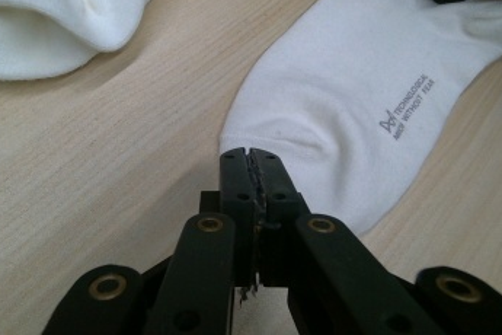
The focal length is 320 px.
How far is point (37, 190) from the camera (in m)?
0.10
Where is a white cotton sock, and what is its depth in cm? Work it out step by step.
Location: (354, 86)
Edge pixels: (301, 19), (440, 129)
Size in pixels = √((440 - 301)² + (129 - 19)²) = 177 px
True size ≈ 8.1 cm
Distance from the camera = focal length · true size / size in pixels = 320 · 8.1 / 177 = 14.6 cm
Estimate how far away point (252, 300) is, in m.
0.10
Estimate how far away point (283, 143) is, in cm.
12.3
